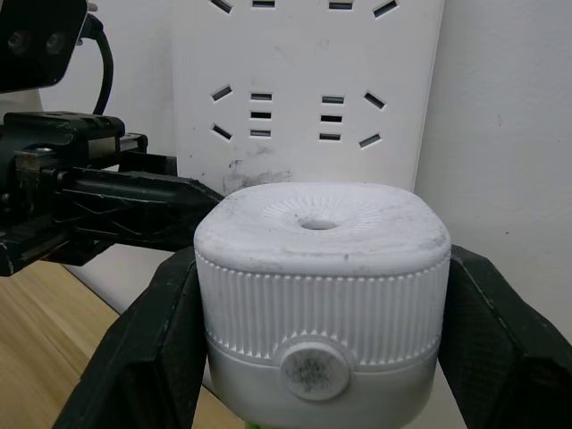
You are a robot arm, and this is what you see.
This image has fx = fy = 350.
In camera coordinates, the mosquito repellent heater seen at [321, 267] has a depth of 0.06 m.
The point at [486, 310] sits 0.06 m from the camera.
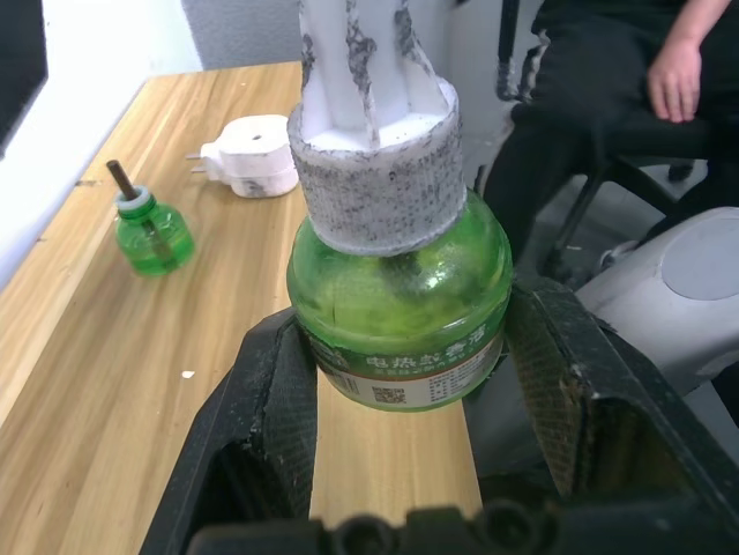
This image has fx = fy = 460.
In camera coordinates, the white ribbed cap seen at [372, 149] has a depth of 0.06 m.
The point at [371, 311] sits 0.07 m from the camera.
